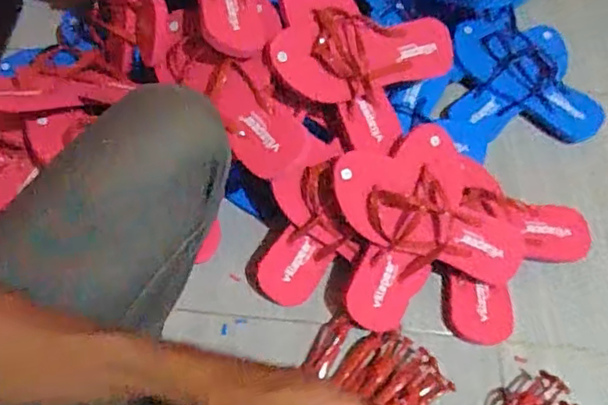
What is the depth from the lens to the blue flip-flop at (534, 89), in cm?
84.7
